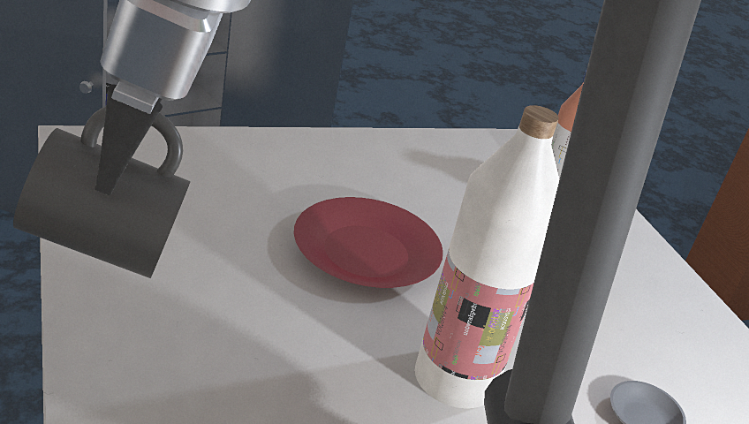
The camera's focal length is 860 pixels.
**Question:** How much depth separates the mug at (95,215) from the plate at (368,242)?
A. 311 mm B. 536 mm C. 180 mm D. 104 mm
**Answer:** B. 536 mm

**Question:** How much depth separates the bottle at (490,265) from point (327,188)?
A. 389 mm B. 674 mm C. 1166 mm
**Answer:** A. 389 mm

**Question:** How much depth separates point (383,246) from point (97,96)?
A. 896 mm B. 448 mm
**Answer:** A. 896 mm

